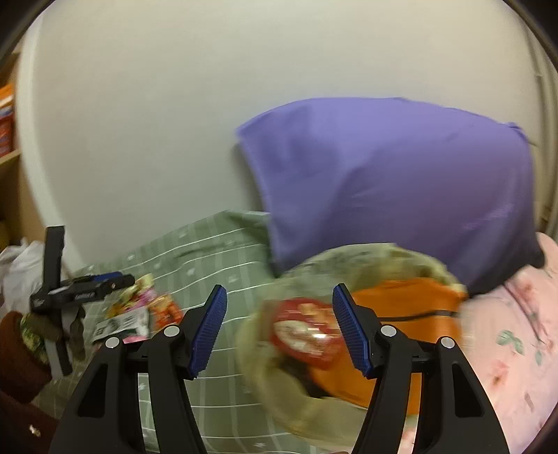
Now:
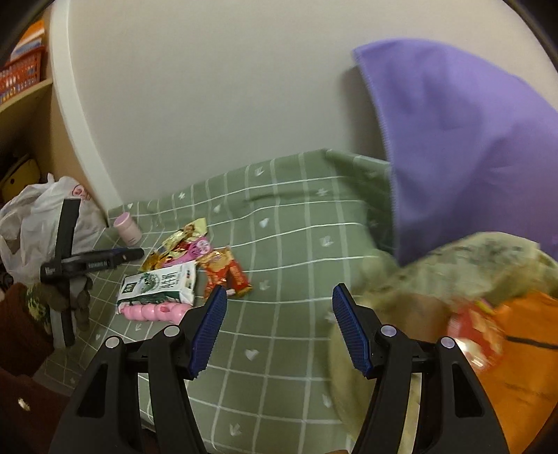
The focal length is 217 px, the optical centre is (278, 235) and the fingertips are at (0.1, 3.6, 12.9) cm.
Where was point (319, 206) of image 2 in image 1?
[228, 253]
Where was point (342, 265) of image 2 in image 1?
[244, 294]
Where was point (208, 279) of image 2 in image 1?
[156, 318]
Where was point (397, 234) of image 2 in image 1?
[280, 265]
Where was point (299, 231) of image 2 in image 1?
[215, 274]
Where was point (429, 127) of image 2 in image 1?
[296, 176]
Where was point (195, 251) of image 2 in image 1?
[145, 299]
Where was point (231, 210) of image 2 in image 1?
[168, 264]
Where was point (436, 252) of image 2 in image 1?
[291, 270]
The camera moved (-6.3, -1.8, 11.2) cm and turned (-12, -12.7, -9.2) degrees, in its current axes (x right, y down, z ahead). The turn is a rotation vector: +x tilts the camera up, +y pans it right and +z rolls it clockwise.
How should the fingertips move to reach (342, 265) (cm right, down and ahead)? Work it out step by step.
In image 1: (244, 294)
Lens distortion: too large to triangulate
Depth ≈ 25.6 cm
Right of the camera ≈ 7.9 cm
Down from the camera ≈ 3.7 cm
Offset = (right, down, depth) - fingertips = (7.9, 3.7, 25.6) - (0.1, 3.6, 12.9) = (7.8, 0.1, 12.7) cm
Is that point where the fingertips would close? no
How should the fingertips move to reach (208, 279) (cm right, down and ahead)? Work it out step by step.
In image 1: (156, 318)
Lens distortion: too large to triangulate
Depth ≈ 29.6 cm
Right of the camera ≈ -10.1 cm
Down from the camera ≈ 6.4 cm
Offset = (right, down, depth) - fingertips = (-10.1, 6.4, 29.6) - (0.1, 3.6, 12.9) = (-10.2, 2.8, 16.7) cm
Is that point where the fingertips would close? no
